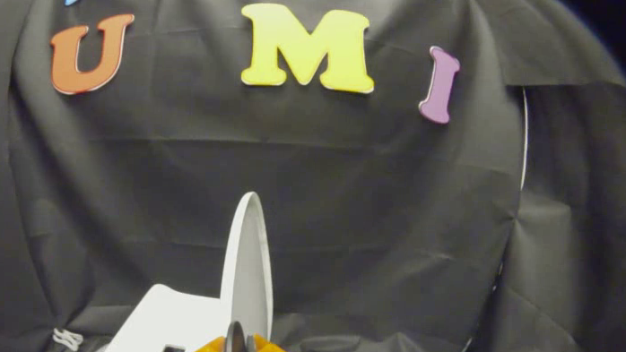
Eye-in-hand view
So how far away from us is the small white clip seen at (67, 339) in this picture?

714 mm

i need the depth for the spot at (73, 241)

801 mm

Quick check: how far is the small white clip seen at (67, 339) from the spot at (297, 253)?

1145 mm

